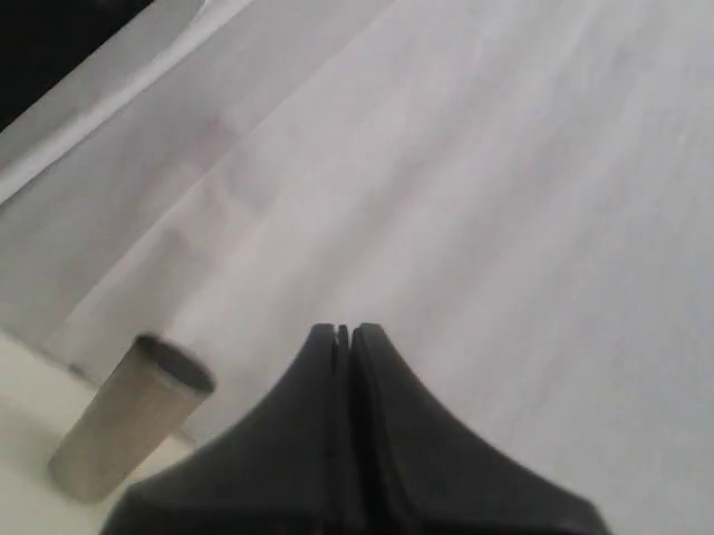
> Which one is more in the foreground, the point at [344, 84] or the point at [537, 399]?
the point at [344, 84]
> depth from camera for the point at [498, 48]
64.2 centimeters
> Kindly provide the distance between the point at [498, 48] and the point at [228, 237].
38.6 centimeters
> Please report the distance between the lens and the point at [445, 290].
72.3 centimeters
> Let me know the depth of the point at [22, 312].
63.3 centimeters
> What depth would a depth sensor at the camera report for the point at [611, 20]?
65.5 centimeters
